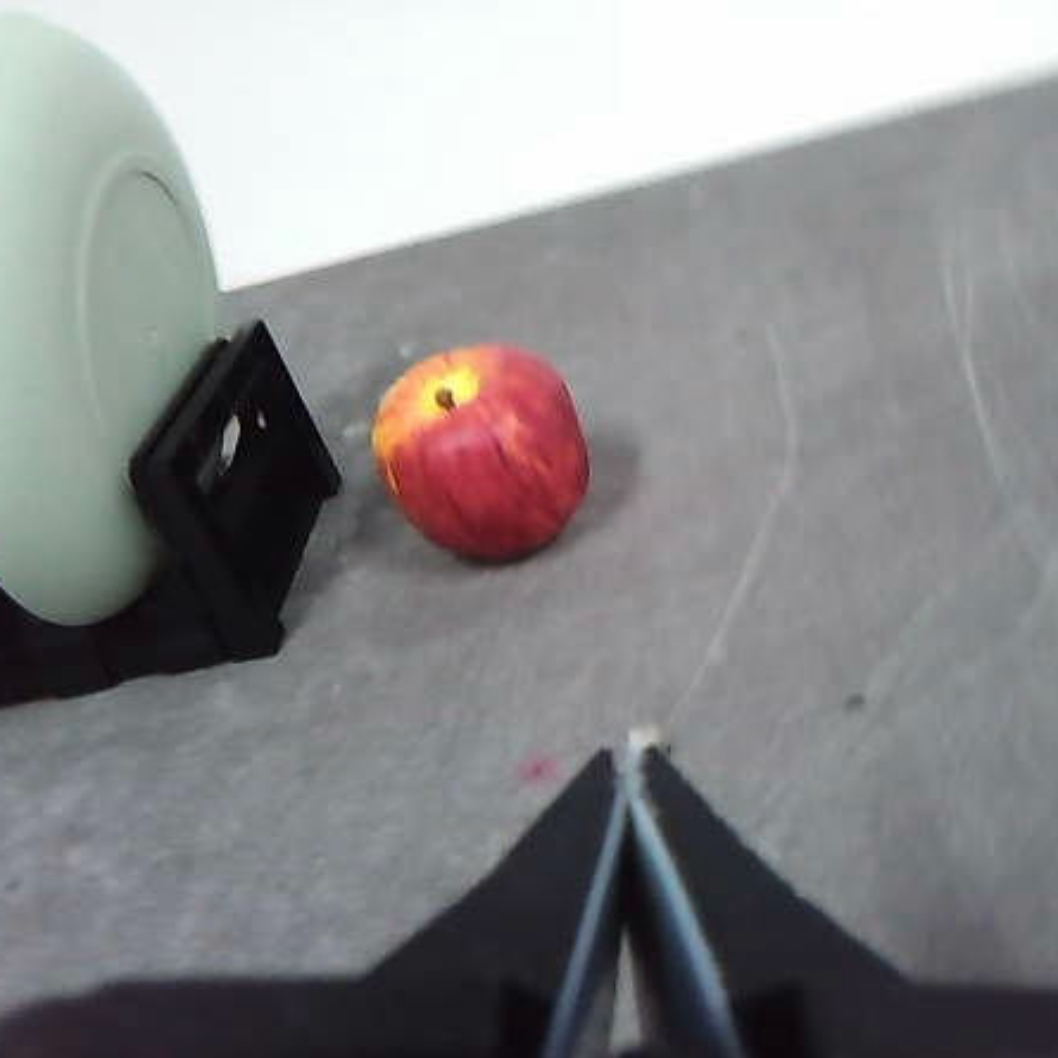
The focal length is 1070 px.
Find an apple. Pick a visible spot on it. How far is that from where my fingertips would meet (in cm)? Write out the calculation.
Where the fingertips would meet: at (631, 773), depth ≈ 13.4 cm
Apple: at (483, 450), depth ≈ 34.5 cm
Ahead = object depth - fingertip depth = 34.5 - 13.4 = 21.1 cm
Right of the fingertips ≈ -4.8 cm
Down from the fingertips ≈ -6.4 cm
Straight-line distance = sqrt(ahead^2 + right^2 + down^2) = sqrt(21.1^2 + (-4.8)^2 + (-6.4)^2) = 22.6 cm
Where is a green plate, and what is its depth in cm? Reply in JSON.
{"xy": [55, 310], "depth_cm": 30.2}
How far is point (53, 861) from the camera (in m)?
0.32
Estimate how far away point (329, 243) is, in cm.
72.5
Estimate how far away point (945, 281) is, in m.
0.47
